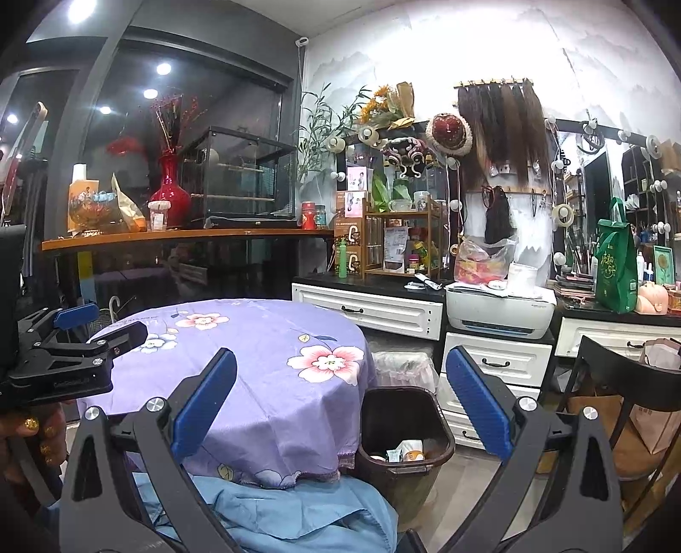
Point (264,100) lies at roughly 65.9 inches from the camera.
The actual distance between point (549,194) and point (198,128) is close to 77.4 inches.
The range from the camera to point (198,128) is 49.0 inches.
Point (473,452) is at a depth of 34.9 inches.
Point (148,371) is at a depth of 14.9 inches.
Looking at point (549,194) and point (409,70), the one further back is point (409,70).
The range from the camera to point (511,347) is 30.4 inches.
